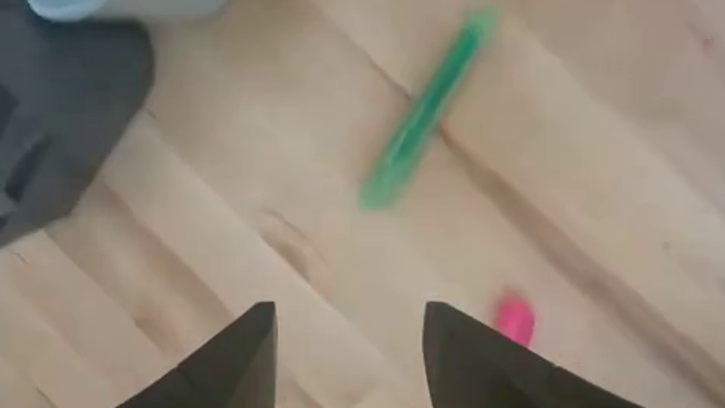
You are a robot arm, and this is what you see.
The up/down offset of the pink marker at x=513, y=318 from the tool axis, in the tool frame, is 5.2 centimeters down.
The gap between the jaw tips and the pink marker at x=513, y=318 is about 13.1 centimeters.
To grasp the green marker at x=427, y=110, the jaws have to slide right.
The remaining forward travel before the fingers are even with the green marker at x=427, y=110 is 11.1 centimeters.
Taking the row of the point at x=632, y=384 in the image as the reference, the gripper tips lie above it.
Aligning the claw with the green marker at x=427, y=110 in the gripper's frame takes 3.7 centimeters to the right and 3.2 centimeters up.
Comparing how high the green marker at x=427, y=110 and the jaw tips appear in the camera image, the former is higher.
